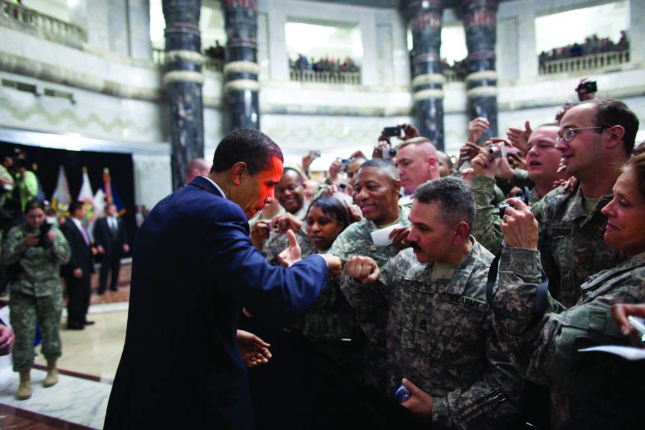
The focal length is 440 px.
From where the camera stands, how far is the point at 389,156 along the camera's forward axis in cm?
392

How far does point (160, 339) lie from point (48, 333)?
357 cm

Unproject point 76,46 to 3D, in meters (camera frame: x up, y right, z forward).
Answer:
(3.59, -5.23, 9.34)

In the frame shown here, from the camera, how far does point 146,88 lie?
10.9m

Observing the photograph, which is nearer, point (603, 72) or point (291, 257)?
point (291, 257)

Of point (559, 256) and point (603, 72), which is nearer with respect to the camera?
point (559, 256)

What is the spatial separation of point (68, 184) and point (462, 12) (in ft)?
39.4

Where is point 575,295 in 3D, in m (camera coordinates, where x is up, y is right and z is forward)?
(-0.37, 1.15, 2.00)

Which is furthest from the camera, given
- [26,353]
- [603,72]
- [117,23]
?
[603,72]

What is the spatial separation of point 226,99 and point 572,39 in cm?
1651

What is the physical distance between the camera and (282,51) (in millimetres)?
12812

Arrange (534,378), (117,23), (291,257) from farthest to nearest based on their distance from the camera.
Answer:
(117,23)
(291,257)
(534,378)

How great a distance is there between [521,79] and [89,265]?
12907 millimetres

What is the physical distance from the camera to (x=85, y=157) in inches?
397

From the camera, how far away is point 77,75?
9.31m

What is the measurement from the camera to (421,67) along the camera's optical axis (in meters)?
13.1

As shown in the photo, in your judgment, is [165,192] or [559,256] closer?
[559,256]

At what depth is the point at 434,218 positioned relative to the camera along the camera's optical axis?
1.88 metres

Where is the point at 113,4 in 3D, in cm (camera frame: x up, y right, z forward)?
(499, -495, 1039)

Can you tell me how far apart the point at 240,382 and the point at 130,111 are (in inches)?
415

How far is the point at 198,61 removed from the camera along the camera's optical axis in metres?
10.8

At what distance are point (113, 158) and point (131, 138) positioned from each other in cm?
66

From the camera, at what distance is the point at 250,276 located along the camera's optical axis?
1.47 m
